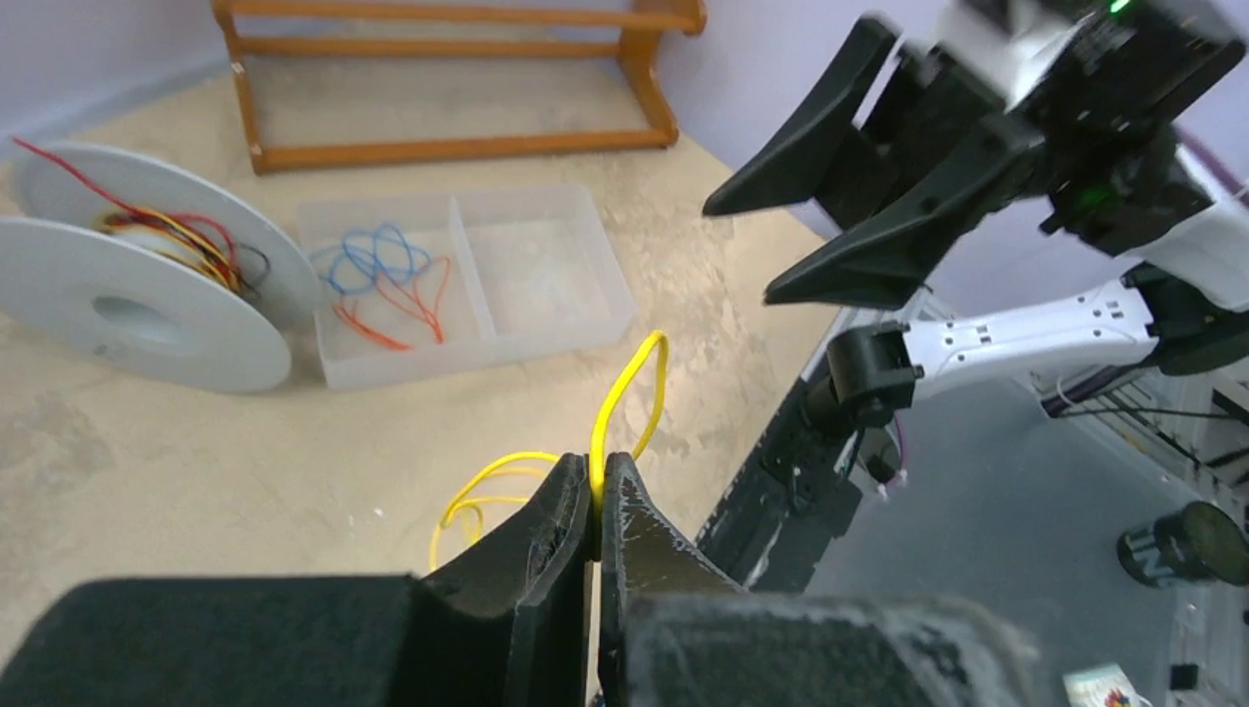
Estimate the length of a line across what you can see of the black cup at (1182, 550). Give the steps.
True size ≈ 7.9 cm
Endpoints: (1181, 510), (1183, 584)
Apparent size = √((1183 − 1181)² + (584 − 510)²) = 74 px
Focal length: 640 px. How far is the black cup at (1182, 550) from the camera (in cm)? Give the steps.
Depth = focal length × true size / apparent size = 640 × 7.9 / 74 = 68.3 cm
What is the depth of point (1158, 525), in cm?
69.3
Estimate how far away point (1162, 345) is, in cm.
51.6
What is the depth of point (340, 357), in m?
0.569
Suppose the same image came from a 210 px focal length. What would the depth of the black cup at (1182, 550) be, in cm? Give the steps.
Depth = focal length × true size / apparent size = 210 × 7.9 / 74 = 22.4 cm
